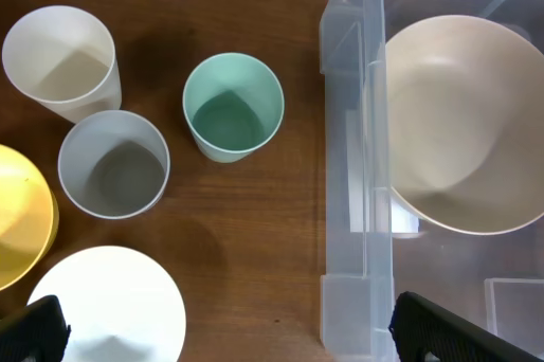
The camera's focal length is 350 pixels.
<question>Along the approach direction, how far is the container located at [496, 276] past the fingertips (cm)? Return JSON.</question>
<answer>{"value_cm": 20.3}</answer>
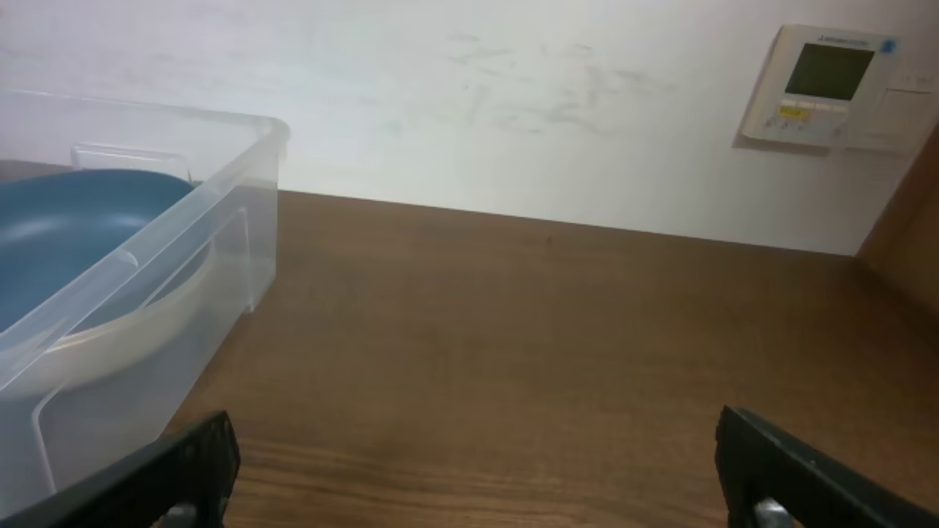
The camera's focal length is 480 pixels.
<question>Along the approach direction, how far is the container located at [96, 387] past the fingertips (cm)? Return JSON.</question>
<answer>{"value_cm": 9.3}</answer>
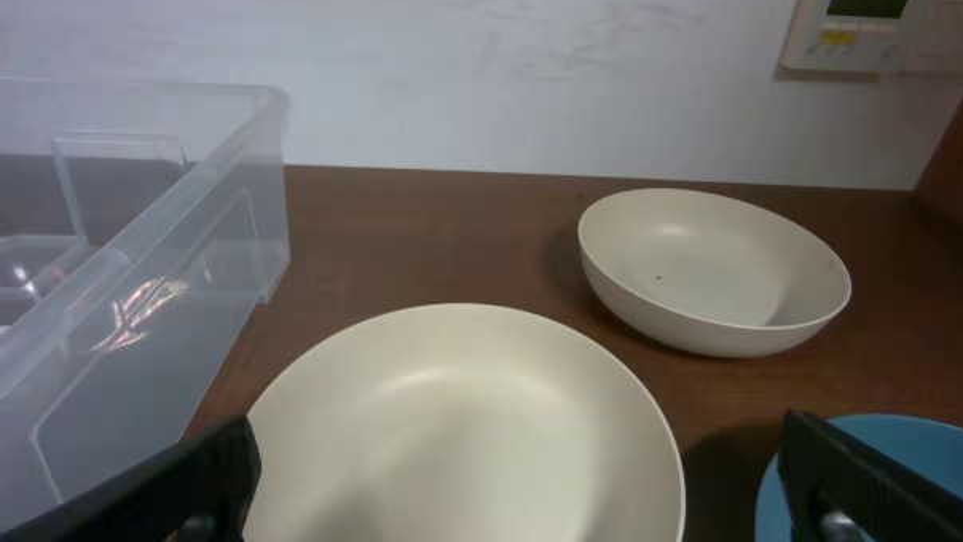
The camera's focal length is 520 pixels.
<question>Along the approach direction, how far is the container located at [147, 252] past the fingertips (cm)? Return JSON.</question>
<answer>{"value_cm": 13.2}</answer>
